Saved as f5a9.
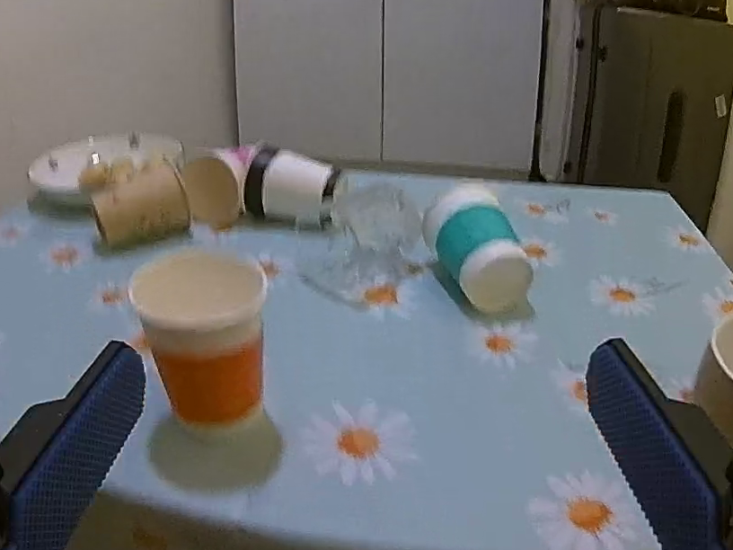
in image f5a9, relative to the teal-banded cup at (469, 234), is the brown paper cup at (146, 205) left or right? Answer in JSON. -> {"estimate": "left"}
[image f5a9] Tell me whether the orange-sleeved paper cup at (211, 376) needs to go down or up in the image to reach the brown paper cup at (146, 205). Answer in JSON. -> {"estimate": "up"}
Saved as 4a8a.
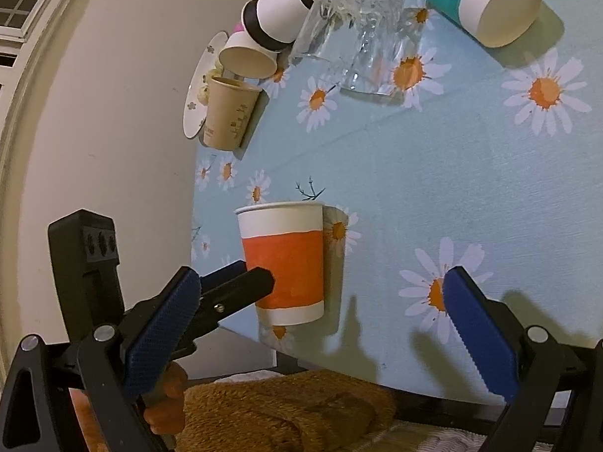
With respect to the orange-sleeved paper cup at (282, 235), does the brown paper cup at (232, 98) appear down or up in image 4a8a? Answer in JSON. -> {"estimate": "up"}
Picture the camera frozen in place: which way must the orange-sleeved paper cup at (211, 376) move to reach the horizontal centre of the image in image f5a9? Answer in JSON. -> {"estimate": "right"}
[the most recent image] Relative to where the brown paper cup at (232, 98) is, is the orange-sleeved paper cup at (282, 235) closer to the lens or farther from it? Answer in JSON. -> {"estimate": "closer"}
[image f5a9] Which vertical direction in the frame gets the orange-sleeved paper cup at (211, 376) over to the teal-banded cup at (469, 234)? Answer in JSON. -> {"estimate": "up"}
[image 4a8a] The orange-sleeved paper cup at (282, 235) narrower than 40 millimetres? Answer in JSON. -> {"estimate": false}
